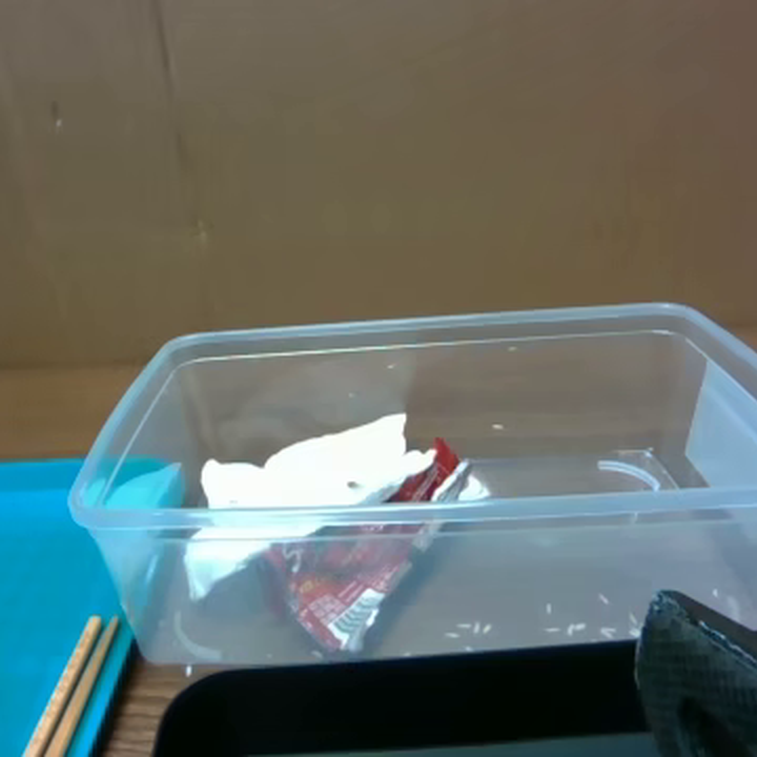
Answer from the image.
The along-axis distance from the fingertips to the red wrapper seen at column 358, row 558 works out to 6.0 in.
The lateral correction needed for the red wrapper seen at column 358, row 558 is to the right.
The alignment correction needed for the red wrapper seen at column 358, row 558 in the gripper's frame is 0.8 in right and 4.4 in down.
